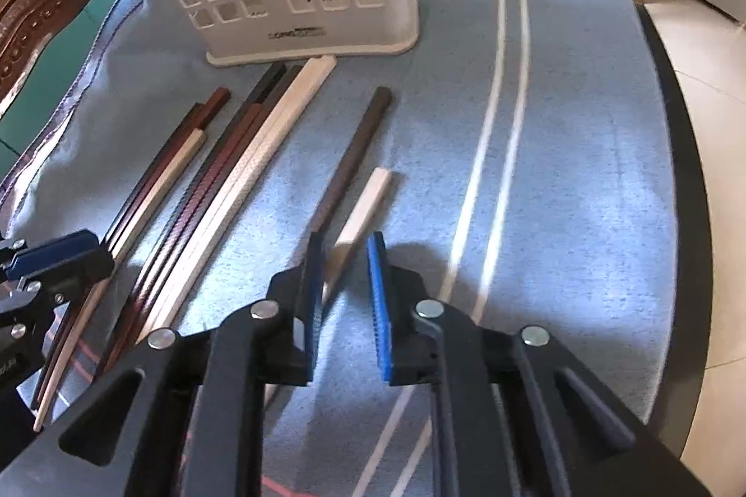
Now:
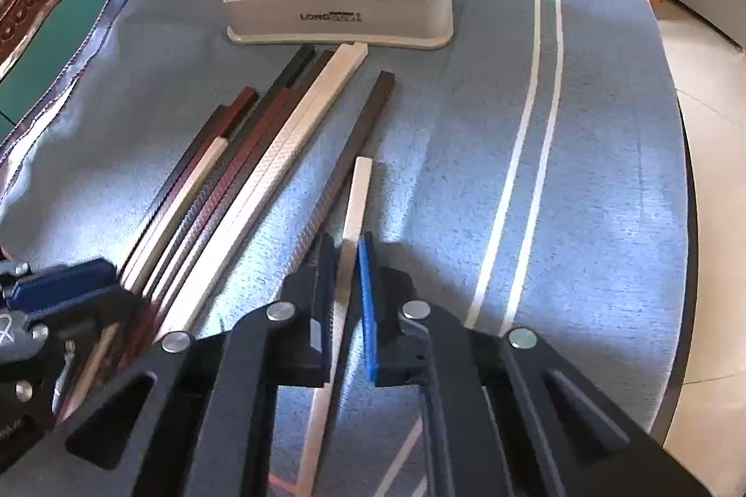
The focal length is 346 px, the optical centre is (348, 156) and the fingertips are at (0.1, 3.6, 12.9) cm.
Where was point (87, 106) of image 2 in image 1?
[83, 135]
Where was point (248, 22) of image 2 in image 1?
[222, 45]
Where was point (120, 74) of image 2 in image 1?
[111, 103]
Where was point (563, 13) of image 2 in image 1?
[529, 4]
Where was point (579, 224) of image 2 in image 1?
[551, 213]
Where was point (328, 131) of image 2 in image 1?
[296, 142]
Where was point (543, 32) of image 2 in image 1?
[507, 26]
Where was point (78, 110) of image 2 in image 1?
[75, 139]
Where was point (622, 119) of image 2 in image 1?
[592, 103]
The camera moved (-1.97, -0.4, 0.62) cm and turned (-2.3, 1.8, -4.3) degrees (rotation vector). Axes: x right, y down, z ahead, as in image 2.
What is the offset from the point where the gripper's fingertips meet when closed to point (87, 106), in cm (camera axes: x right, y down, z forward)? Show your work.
In image 1: (83, 135)
Lens distortion: too large to triangulate
Depth ≈ 18.0 cm
Right of the camera ≈ -17.4 cm
Down from the camera ≈ -3.4 cm
Offset = (right, down, depth) - fingertips = (-17.4, -3.4, 18.0) - (0.1, 3.6, 12.9) = (-17.5, -7.0, 5.1) cm
Would closing now pinch that exact spot? no
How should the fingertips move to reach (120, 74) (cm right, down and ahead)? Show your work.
In image 1: (111, 103)
Lens distortion: too large to triangulate
Depth ≈ 19.0 cm
Right of the camera ≈ -15.3 cm
Down from the camera ≈ -5.5 cm
Offset = (right, down, depth) - fingertips = (-15.3, -5.5, 19.0) - (0.1, 3.6, 12.9) = (-15.4, -9.1, 6.1) cm
Would closing now pinch that exact spot? no
